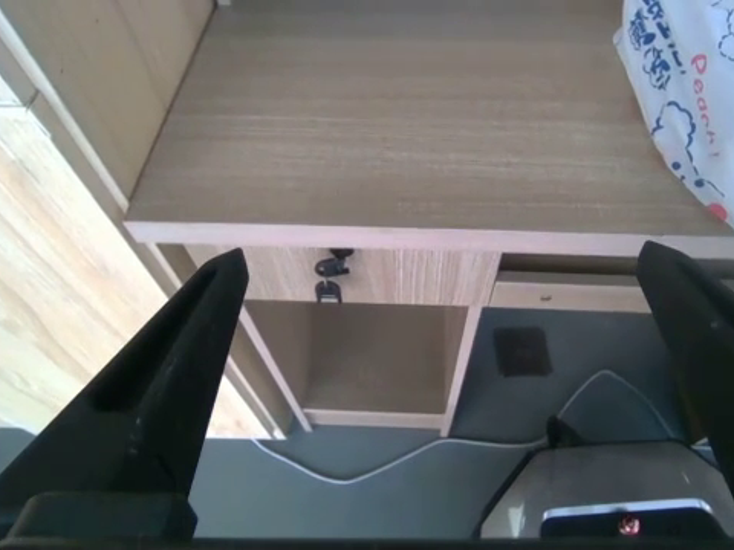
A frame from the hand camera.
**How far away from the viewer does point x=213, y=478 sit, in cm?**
102.3

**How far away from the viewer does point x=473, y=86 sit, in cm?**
51.3

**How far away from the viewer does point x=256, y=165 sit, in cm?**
46.0

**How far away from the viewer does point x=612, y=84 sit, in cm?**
50.8

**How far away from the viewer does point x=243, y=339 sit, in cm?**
71.8

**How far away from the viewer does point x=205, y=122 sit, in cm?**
49.5

